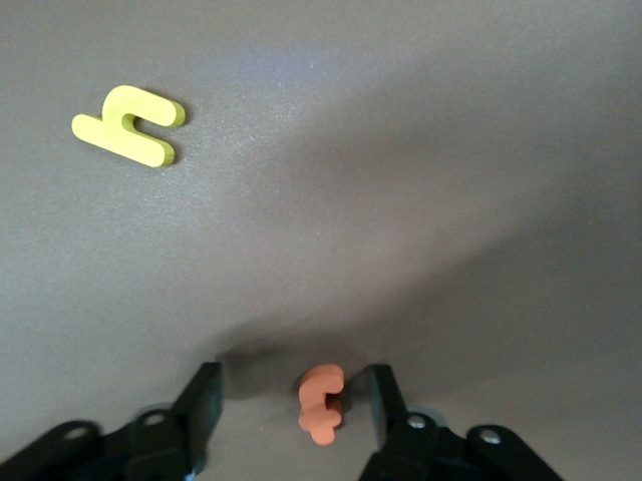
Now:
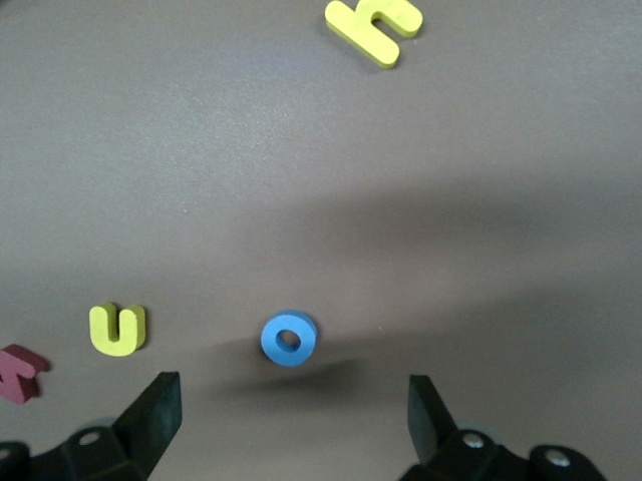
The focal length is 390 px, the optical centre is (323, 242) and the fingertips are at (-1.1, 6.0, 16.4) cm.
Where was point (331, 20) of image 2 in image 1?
[81, 136]
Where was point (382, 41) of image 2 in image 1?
[142, 144]
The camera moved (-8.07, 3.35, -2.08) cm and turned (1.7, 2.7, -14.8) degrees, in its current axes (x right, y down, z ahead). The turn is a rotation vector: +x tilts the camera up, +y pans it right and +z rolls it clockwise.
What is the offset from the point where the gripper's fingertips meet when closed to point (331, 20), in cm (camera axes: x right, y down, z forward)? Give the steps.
Match in image 1: (81, 136)
Lens distortion: small
Corrected for the turn = (81, 136) rotated by (-1.7, -2.7, 14.8) degrees = (92, 84)
Parallax in x = 92 - 331 = -239 px
Pixels from centre = 92 - 323 = -231 px
Depth = (focal length * move right - pixels from centre * move ahead) / parallax = (390 * (-8.07) - (-231) * (-2.08)) / (-239) = (-3147.3 - 480.48) / (-239) = -3627.78 / (-239) = 15.2 cm
Right of the camera = (x - centre x) * depth / focal length = (331 - 323) * 15.2 / 390 = 0.3 cm
Down from the camera = (y - centre y) * depth / focal length = (20 - 242) * 15.2 / 390 = -8.7 cm
Offset = (right, down, depth) - fingertips = (0.3, -8.7, 15.2) - (-1.1, 6.0, 16.4) = (1.4, -14.7, -1.2) cm
Between the fingers? no
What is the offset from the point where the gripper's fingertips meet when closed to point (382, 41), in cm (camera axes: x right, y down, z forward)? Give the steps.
Match in image 1: (142, 144)
Lens distortion: small
Corrected for the turn = (142, 144) rotated by (-1.7, -2.7, 14.8) degrees = (151, 108)
Parallax in x = 151 - 382 = -231 px
Pixels from centre = 151 - 323 = -172 px
Depth = (focal length * move right - pixels from centre * move ahead) / parallax = (390 * (-8.07) - (-172) * (-2.08)) / (-231) = (-3147.3 - 357.76) / (-231) = -3505.06 / (-231) = 15.2 cm
Right of the camera = (x - centre x) * depth / focal length = (382 - 323) * 15.2 / 390 = 2.3 cm
Down from the camera = (y - centre y) * depth / focal length = (41 - 242) * 15.2 / 390 = -7.8 cm
Offset = (right, down, depth) - fingertips = (2.3, -7.8, 15.2) - (-1.1, 6.0, 16.4) = (3.4, -13.8, -1.2) cm
Between the fingers? no
